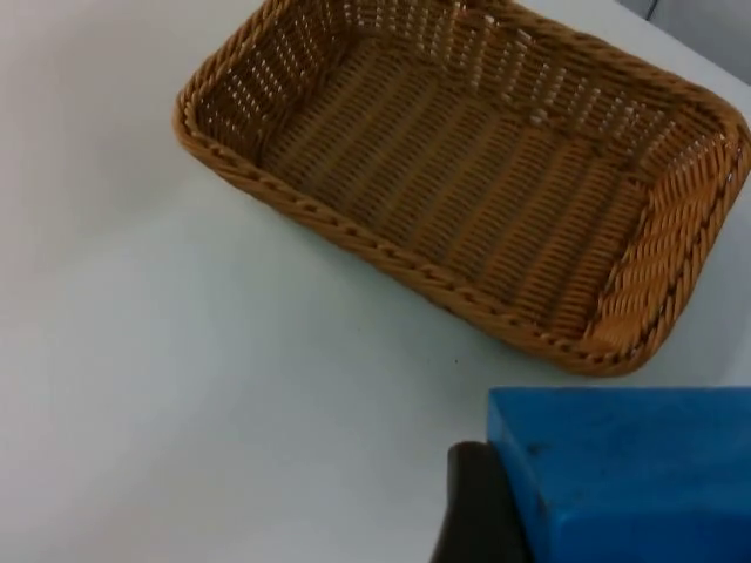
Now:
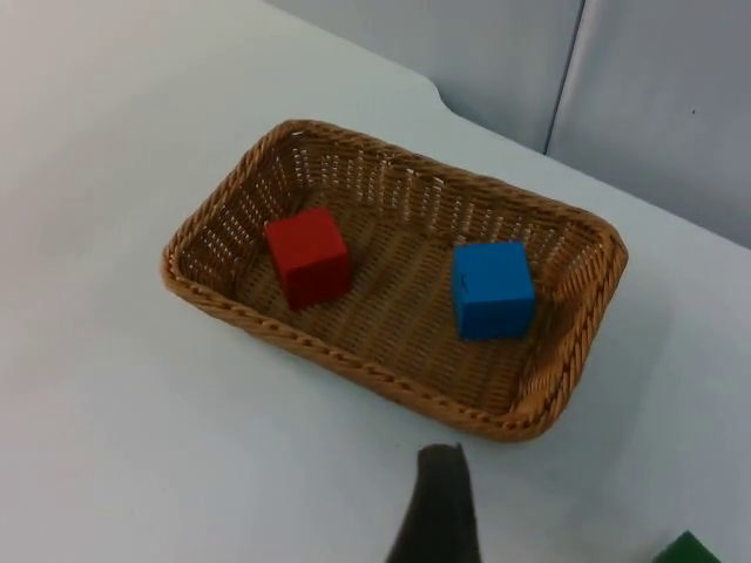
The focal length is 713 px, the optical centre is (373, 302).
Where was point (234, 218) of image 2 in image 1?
[265, 63]
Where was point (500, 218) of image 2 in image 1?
[596, 91]
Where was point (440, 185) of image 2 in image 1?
[526, 42]
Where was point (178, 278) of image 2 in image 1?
[195, 134]
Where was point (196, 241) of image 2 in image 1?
[218, 87]
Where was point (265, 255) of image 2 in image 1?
[300, 114]
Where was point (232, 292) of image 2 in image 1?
[259, 157]
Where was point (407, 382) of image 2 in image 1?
[470, 292]
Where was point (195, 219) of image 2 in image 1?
[218, 59]
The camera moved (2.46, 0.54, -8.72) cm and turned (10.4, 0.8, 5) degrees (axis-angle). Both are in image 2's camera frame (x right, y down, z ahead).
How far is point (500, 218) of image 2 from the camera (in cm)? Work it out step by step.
In image 1: (596, 91)
Lens distortion: small
Corrected for the turn = (596, 91) rotated by (-10.4, -0.8, -5) degrees = (564, 209)
Parallax in x = 564 - 500 = 64 px
Pixels from centre = 564 - 373 = 191 px
Depth = (focal length * move right - pixels from centre * move ahead) / parallax = (713 * 2.46 - 191 * (-8.72)) / 64 = (1753.98 - (-1665.52)) / 64 = 3419.5 / 64 = 53.4 cm
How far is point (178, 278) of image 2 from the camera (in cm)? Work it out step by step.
In image 1: (195, 134)
Lens distortion: small
Corrected for the turn = (195, 134) rotated by (-10.4, -0.8, -5) degrees = (181, 282)
Parallax in y = 282 - 278 = 4 px, too small to triangulate
Depth by eye ~ 48.9 cm
